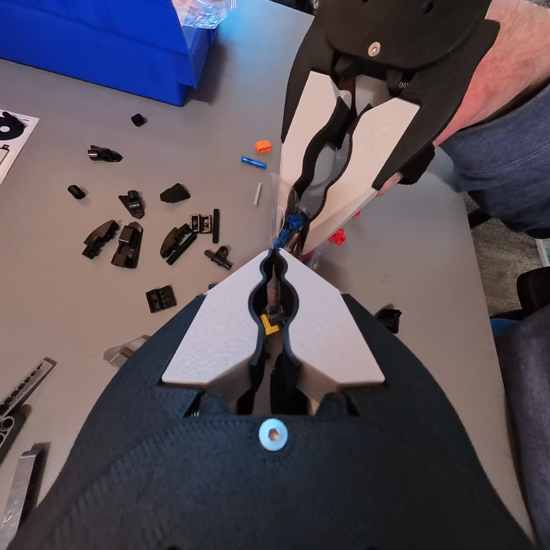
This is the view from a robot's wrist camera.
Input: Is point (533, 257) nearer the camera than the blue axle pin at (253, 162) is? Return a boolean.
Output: False
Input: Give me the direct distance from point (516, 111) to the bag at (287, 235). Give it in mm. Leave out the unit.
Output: 177
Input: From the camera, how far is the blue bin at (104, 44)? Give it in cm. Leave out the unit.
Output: 18
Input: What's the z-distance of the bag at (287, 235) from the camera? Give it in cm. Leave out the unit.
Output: 16
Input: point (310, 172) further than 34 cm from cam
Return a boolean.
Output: False
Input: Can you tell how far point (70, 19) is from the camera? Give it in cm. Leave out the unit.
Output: 17
